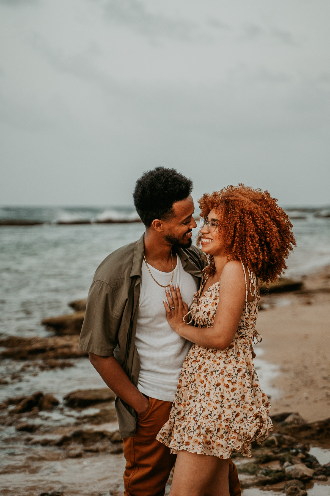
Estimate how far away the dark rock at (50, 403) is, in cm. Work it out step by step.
Edges: (39, 402), (59, 402)
Physical size ≈ 24.1 cm
Apparent size = 59 − 39 = 20 px
Focal length ≈ 420 px
Distance = focal length × physical size ÷ apparent size = 420 × 24.1 ÷ 20 = 506.1 cm
